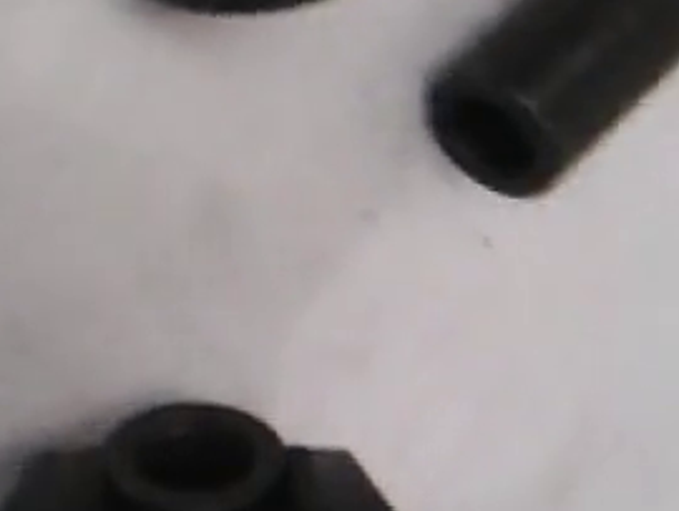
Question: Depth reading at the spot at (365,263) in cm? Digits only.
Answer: 15.4

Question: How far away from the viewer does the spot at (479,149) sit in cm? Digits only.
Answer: 15.0

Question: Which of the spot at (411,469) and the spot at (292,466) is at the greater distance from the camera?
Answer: spot at (411,469)

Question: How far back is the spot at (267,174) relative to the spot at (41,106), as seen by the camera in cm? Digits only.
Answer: 2.6

